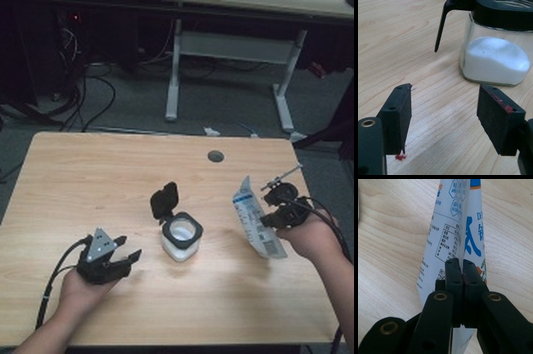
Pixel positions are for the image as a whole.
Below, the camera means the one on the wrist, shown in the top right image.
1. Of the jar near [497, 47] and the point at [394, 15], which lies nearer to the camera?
jar near [497, 47]
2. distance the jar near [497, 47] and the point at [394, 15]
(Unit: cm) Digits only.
22.3
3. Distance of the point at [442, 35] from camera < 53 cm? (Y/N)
Y
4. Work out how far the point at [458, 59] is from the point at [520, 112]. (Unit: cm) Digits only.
15.1
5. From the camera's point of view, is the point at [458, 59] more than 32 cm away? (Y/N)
N
